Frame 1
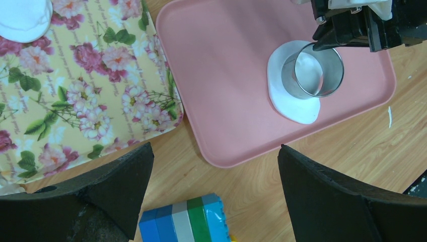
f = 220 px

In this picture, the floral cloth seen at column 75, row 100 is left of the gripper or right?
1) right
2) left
2
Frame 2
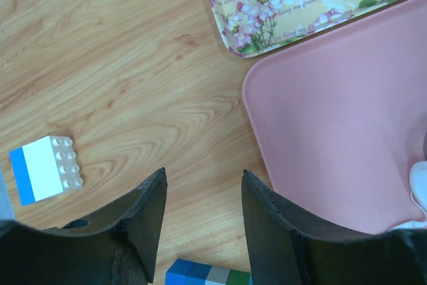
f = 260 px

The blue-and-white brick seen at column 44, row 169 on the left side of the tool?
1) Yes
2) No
1
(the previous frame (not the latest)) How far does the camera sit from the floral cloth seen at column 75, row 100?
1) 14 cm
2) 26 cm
2
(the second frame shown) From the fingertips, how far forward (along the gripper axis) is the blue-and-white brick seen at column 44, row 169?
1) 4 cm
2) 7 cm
2
